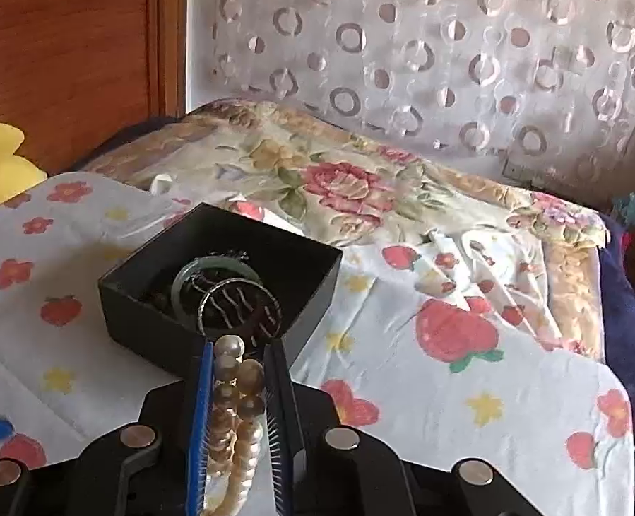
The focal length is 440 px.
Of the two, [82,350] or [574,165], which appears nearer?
[82,350]

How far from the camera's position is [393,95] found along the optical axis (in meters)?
1.964

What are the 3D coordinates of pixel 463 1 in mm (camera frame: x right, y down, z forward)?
(695, -1105, 1615)

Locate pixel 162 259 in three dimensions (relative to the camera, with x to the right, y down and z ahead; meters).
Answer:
(-0.119, 0.002, 0.323)

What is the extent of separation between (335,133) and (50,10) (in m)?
0.948

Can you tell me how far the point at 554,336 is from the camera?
70.3cm

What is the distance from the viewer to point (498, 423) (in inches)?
11.24

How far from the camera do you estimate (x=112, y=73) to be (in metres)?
1.074

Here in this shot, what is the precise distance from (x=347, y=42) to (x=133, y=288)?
6.330 feet

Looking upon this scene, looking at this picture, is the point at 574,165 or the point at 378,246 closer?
the point at 378,246

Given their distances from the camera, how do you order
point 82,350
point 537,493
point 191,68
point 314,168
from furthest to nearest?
point 191,68 > point 314,168 > point 82,350 > point 537,493

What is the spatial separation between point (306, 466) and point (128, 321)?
0.231 m

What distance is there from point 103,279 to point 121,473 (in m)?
0.231

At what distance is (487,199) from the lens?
3.960ft

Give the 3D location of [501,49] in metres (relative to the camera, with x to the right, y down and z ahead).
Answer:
(0.863, -0.907, 1.673)

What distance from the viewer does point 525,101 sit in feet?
5.757

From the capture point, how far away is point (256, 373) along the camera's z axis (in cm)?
11.0

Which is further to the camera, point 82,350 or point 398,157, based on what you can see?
point 398,157

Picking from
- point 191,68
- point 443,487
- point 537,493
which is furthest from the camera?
point 191,68

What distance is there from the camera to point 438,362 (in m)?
0.327

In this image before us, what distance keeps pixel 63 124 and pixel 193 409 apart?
1155 millimetres

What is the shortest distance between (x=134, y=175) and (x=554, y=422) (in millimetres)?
951

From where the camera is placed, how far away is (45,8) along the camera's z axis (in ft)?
2.494
